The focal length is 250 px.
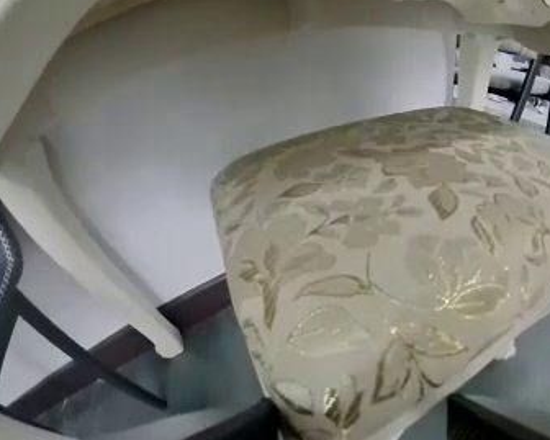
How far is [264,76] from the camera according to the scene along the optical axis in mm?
538

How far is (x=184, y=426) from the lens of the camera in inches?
2.06

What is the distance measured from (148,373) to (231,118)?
65.0cm

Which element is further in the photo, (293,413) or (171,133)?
(171,133)

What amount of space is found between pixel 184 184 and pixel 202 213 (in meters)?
0.078

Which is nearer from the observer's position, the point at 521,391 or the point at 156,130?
the point at 521,391

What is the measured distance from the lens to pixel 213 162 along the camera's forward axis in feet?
1.910

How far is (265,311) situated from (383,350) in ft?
0.161

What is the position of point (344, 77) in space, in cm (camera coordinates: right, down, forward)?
(14.4, -35.3, 57.5)

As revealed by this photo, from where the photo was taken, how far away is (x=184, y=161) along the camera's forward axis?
0.562 metres

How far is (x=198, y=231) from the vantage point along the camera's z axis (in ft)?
2.049

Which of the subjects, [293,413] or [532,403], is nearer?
[293,413]

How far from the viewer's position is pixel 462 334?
0.213ft

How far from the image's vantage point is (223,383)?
50.3 centimetres

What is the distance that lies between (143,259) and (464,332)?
2.167 feet

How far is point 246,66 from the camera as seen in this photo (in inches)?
20.49

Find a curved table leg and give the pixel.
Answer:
(103, 275)

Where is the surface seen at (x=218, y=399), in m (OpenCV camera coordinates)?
(-0.152, 0.378, 0.473)

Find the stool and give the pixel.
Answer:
[413,249]
